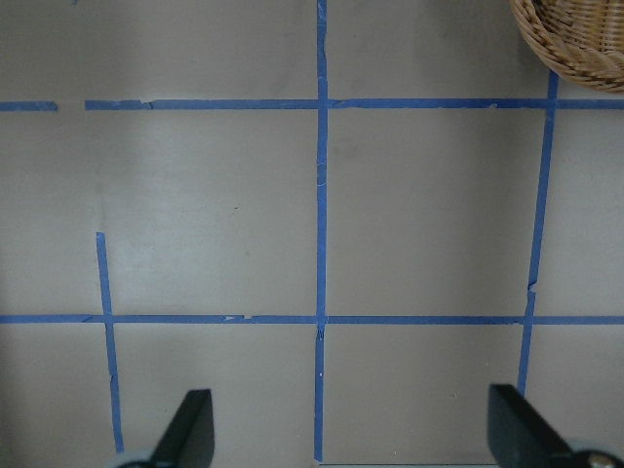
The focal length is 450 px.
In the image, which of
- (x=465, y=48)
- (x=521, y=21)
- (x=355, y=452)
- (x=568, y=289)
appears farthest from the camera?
(x=355, y=452)

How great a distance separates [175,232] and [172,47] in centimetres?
19.4

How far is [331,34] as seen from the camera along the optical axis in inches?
17.96

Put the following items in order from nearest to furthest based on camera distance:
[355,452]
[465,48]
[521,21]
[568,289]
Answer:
1. [521,21]
2. [465,48]
3. [568,289]
4. [355,452]

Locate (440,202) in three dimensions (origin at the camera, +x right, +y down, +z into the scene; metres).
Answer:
(0.133, -0.031, 0.489)

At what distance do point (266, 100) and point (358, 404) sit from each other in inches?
14.36

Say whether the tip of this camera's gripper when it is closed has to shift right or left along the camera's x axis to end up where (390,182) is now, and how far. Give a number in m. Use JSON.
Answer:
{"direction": "right", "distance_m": 0.067}

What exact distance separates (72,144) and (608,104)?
1.859 feet

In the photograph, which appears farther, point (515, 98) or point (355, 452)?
point (355, 452)

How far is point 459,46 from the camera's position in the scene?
17.99 inches

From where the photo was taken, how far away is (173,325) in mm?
522

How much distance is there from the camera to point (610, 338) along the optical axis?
520mm

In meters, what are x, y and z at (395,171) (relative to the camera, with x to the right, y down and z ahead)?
(0.083, -0.064, 0.483)

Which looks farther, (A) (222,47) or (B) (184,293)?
(B) (184,293)

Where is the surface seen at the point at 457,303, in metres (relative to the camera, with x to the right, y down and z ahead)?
(0.159, 0.083, 0.513)

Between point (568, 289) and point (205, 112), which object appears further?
point (568, 289)

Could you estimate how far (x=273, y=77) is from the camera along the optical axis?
465 mm

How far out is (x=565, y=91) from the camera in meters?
0.463

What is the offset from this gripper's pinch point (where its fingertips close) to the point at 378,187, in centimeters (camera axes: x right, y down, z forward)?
(5.5, -10.7, 32.7)

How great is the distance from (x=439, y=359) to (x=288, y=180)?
27.1 centimetres

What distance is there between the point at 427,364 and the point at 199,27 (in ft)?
1.461

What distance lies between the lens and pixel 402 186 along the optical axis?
487 millimetres

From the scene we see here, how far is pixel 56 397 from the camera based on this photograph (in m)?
0.542

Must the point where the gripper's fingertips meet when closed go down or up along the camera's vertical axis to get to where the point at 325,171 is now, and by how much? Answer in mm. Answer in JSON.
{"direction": "up", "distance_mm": 124}

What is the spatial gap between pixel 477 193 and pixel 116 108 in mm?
394

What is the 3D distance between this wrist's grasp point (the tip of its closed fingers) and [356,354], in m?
0.378

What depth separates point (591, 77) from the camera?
15.71 inches
